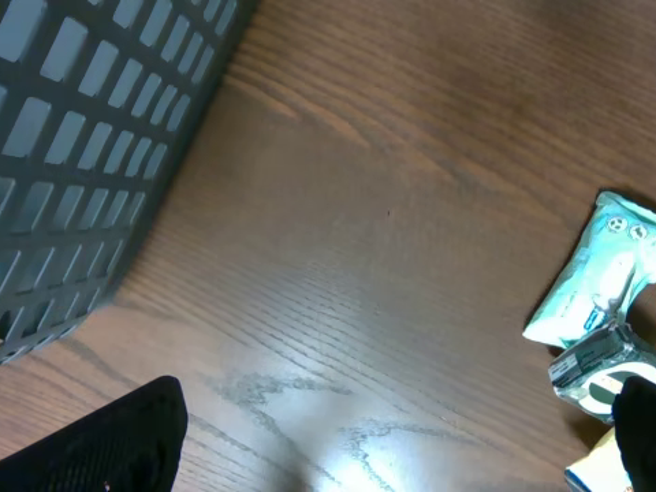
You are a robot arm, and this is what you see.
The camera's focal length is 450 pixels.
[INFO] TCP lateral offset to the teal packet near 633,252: right: 16.8 cm
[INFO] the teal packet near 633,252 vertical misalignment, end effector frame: down: 6.7 cm
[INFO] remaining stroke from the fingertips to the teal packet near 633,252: 20.7 cm
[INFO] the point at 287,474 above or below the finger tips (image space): below
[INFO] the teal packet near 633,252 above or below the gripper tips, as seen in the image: above
